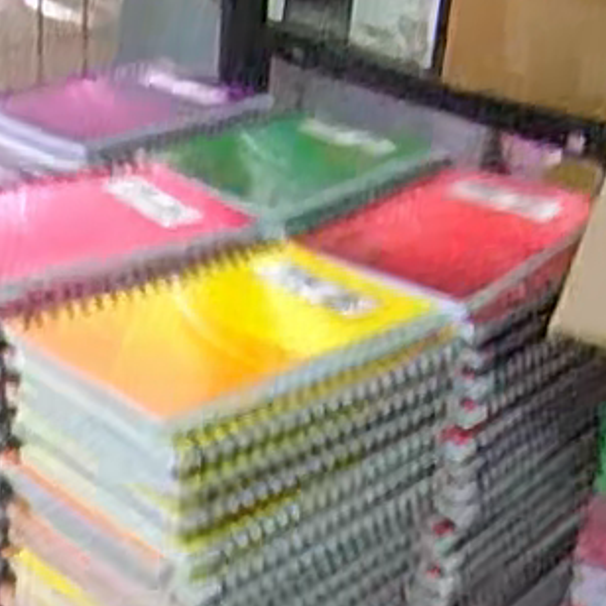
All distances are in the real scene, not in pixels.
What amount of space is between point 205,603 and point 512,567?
213 millimetres

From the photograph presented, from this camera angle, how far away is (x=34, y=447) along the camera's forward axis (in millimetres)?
452

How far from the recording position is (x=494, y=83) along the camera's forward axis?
4.052 ft

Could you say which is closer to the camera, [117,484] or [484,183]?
[117,484]

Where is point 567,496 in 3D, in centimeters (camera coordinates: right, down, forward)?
(12.1, 8.8, 60.9)

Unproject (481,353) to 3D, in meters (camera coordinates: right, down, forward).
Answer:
(0.067, 0.019, 0.505)

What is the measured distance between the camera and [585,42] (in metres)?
1.15

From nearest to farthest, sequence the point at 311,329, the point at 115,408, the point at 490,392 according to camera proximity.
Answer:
the point at 115,408
the point at 311,329
the point at 490,392

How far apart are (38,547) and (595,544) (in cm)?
46.4

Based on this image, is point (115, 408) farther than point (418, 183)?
No

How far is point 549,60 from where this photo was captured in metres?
1.18

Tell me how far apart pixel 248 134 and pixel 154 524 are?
0.964ft

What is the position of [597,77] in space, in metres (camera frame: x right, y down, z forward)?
(0.252, -0.193, 1.156)

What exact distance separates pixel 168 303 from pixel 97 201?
91 millimetres

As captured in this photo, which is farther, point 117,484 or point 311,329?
point 311,329

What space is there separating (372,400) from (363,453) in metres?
0.02

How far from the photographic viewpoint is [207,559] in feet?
1.36

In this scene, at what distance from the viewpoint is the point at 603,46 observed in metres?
1.14

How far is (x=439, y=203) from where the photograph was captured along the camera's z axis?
587 mm

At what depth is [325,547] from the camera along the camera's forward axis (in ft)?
1.52

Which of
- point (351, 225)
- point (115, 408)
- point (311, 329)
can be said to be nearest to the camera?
point (115, 408)

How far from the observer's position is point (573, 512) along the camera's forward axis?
620mm

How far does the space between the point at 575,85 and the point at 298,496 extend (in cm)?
80.2
